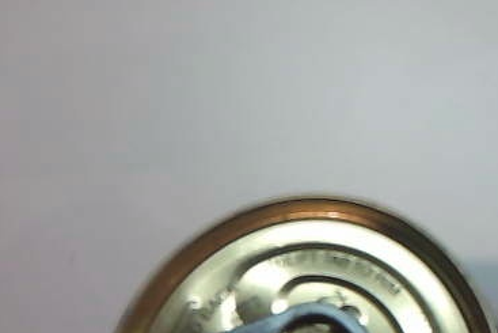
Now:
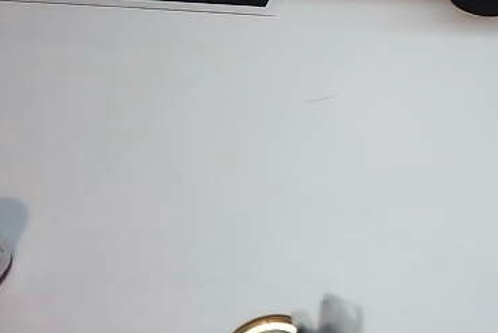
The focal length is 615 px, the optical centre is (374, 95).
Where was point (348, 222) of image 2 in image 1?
[491, 35]
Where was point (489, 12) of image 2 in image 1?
out of view
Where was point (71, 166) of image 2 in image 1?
out of view
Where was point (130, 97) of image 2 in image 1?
out of view
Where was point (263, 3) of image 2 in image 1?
out of view
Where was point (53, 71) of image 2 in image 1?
out of view
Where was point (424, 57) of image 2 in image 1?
out of view
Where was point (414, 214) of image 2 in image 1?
out of view
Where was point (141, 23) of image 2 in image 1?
out of view
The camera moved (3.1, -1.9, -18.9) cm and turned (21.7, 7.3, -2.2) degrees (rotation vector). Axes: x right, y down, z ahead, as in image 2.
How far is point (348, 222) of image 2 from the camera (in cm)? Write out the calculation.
In image 1: (491, 35)
Lens distortion: small
Corrected for the turn = (491, 35) rotated by (-21.7, -7.3, 2.2) degrees = (411, 275)
Shift in x = 411 - 348 = 63 px
Pixels from centre = 411 - 374 = 37 px
Depth = (focal length × move right - pixels from centre × move ahead) / shift = (615 × 3.1 - 37 × (-18.9)) / 63 = (1906.5 - (-699.3)) / 63 = 2605.8 / 63 = 41.4 cm
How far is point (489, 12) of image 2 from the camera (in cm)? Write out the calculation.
In image 1: out of view, so can't triangulate
Depth ≈ 59.7 cm
